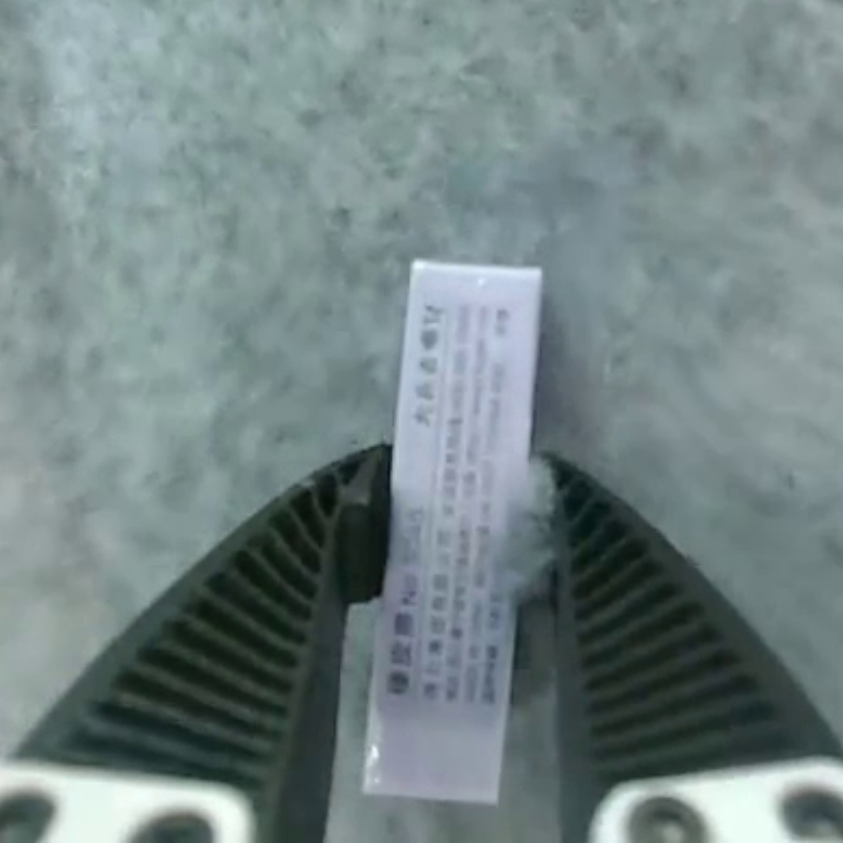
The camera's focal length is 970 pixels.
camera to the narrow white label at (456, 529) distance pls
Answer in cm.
12.3 cm
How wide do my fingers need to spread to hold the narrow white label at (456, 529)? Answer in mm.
17 mm
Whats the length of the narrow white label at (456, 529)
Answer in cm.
7.1 cm
